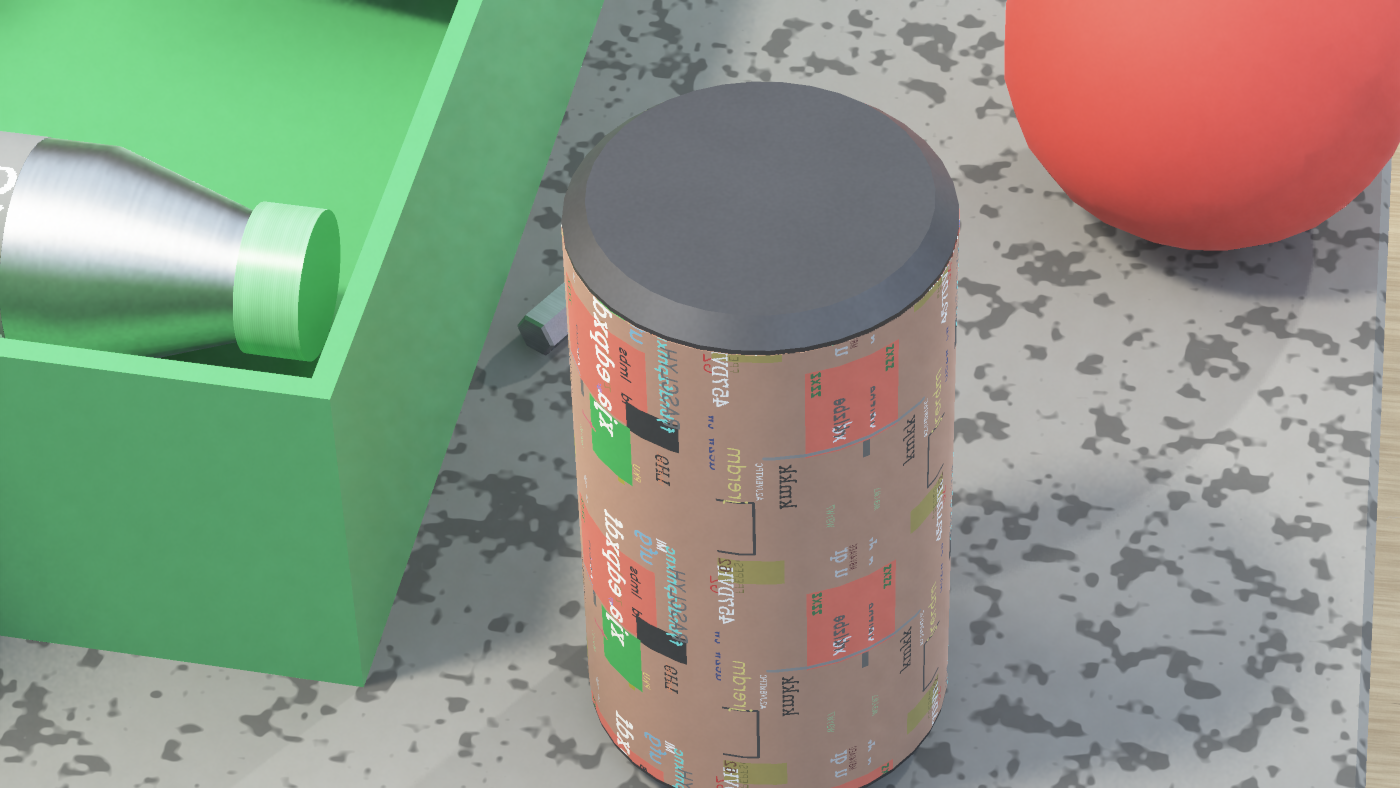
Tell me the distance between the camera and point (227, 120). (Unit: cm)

90.4 centimeters

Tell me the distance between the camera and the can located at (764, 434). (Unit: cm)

69.7 centimeters

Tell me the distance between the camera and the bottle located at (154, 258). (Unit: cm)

82.1 centimeters

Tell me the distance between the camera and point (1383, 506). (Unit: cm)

181.1 centimeters

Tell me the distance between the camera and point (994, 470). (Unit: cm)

82.8 centimeters

